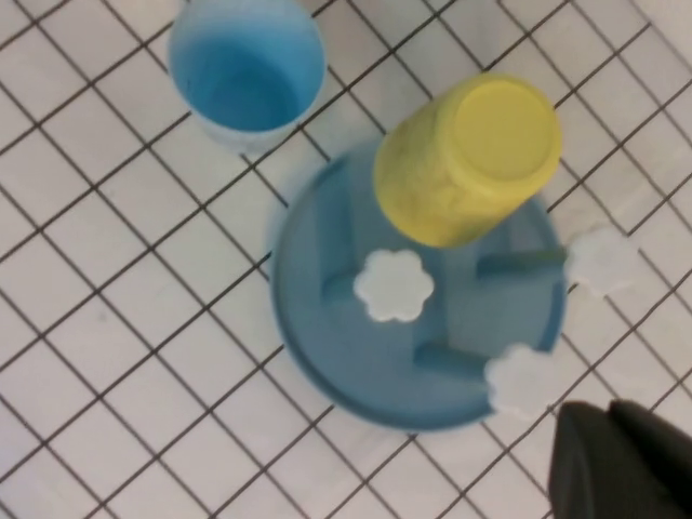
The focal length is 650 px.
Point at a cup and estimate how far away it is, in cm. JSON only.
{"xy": [245, 58], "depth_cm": 39.0}
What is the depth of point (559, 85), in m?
0.446
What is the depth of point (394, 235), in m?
0.418
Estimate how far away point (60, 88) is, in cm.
39.4
